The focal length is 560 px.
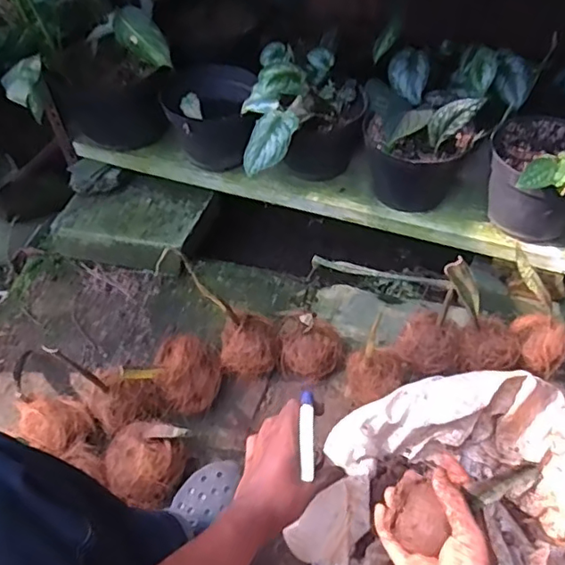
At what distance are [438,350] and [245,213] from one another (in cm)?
51.3

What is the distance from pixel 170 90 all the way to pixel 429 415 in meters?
0.705

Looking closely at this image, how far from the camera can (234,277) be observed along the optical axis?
3.586ft

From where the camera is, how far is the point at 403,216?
954mm

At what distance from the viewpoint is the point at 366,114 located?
3.093 feet

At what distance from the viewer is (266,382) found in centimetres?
92.3

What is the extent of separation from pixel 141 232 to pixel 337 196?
374mm

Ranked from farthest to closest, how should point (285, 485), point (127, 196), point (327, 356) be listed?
point (127, 196) > point (327, 356) > point (285, 485)

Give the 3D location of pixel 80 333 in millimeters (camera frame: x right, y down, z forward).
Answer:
(-362, 92, 1021)

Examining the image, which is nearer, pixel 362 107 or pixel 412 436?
pixel 412 436

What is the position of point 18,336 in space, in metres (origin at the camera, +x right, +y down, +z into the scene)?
(-0.471, 0.096, 1.017)

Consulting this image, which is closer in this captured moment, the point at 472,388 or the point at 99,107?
the point at 472,388

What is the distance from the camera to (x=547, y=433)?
79.8 centimetres

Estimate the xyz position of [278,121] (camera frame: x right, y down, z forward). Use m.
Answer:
(-0.006, -0.228, 0.806)

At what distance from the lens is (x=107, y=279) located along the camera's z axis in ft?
3.576

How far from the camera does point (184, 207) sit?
3.691 feet

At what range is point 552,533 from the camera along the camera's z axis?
2.490ft

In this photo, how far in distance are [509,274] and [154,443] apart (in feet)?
2.013

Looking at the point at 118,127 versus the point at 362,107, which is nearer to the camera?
the point at 362,107

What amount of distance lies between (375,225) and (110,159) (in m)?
0.532

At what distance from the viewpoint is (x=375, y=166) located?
973 mm

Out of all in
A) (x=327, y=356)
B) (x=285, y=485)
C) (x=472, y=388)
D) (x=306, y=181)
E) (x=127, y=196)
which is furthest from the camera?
(x=127, y=196)

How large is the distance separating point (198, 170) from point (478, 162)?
50.1 centimetres
